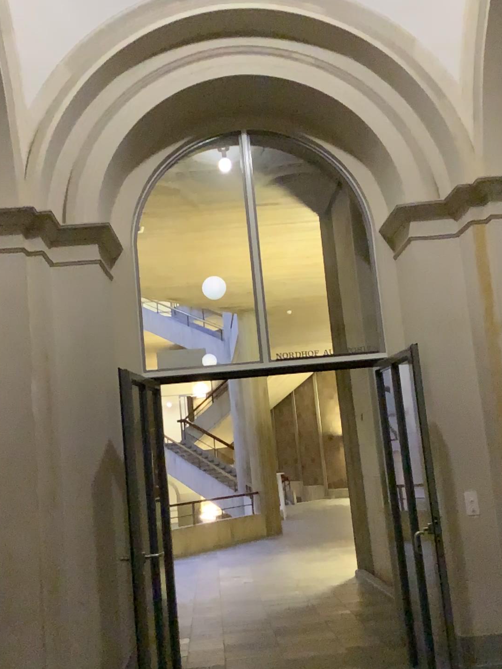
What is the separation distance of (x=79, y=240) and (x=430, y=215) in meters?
2.30

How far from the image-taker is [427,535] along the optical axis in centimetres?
449

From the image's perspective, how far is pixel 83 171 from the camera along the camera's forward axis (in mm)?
4748

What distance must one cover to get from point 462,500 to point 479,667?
0.99 m

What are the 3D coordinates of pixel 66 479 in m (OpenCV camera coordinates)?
(-1.11, 0.87, 4.41)

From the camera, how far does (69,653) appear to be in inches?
164

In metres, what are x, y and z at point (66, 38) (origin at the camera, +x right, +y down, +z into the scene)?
(-1.13, -1.81, 4.58)

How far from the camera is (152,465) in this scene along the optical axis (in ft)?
15.5

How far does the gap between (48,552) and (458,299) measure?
2.97 m

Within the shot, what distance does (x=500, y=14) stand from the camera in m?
4.44

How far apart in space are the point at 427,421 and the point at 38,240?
2708 mm

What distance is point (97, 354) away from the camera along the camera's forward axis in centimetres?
488

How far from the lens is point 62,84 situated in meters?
4.61

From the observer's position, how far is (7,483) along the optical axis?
13.6ft

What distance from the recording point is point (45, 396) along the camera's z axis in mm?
4486

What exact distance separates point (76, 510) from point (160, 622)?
0.85 metres

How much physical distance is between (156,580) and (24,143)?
2.81 metres

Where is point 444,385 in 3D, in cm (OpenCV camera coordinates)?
(127, 34, 484)
